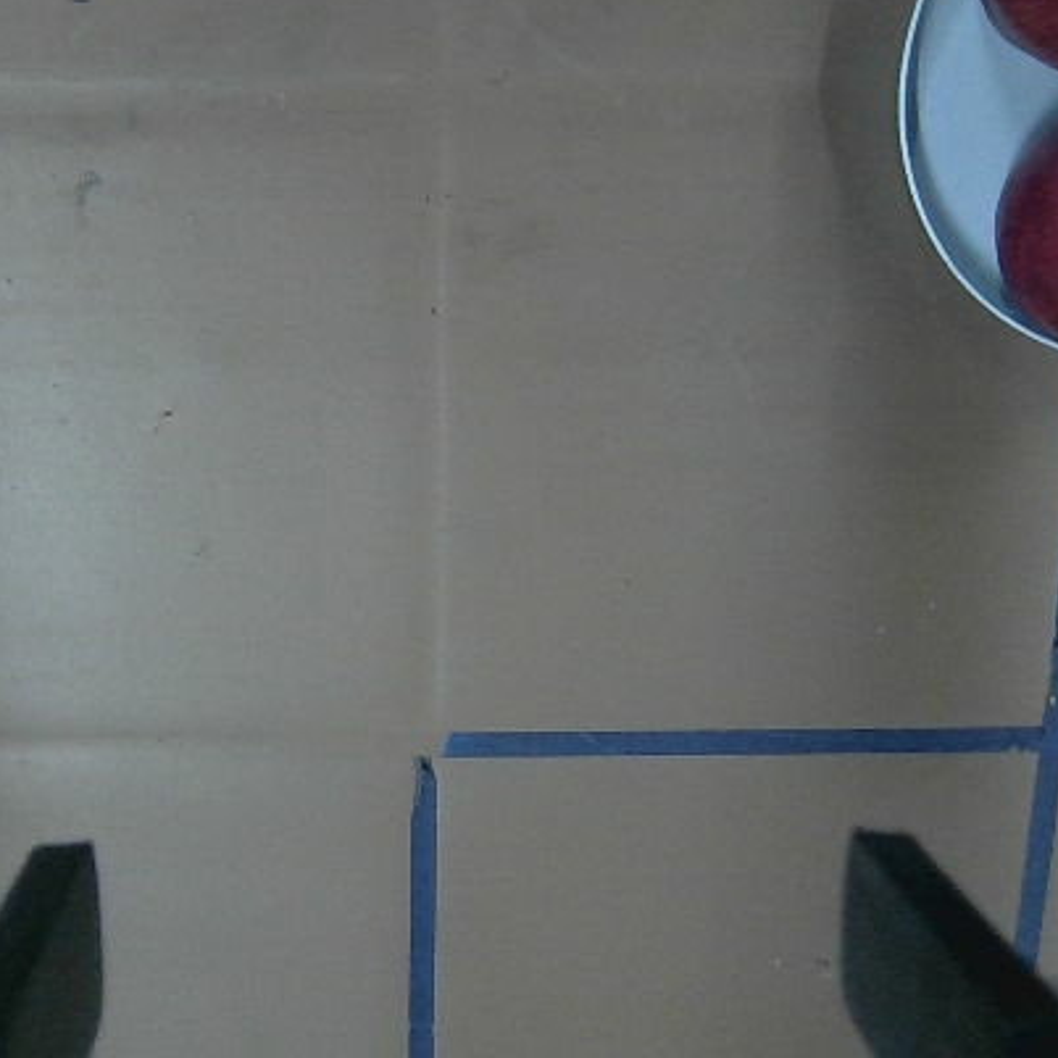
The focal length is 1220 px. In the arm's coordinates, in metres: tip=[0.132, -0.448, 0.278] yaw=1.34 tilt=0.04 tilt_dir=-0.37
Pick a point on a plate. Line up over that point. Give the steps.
Plate: pixel (935, 140)
Going straight down, the gripper lands at: (413, 471)
Error right in the image ≈ 0.175 m
Error up in the image ≈ 0.110 m
Image right, in the arm's axes = (cos(yaw), sin(yaw)) = (cos(1.34), sin(1.34)) = (0.229, 0.973)
Image up, in the arm's axes = (-sin(yaw), cos(yaw)) = (-0.973, 0.229)
Move = error right * image right + error up * image up = 0.175 * (0.229, 0.973) + 0.110 * (-0.973, 0.229) = (-0.067, 0.195) m
Target = tip + move = (0.132, -0.448) + (-0.067, 0.195) = (0.065, -0.253) m
Distance to move = sqrt((-0.067)^2 + 0.195^2) = 0.206 m
Lined up already (within 0.02 m)? 0.206 >= 0.02, so no
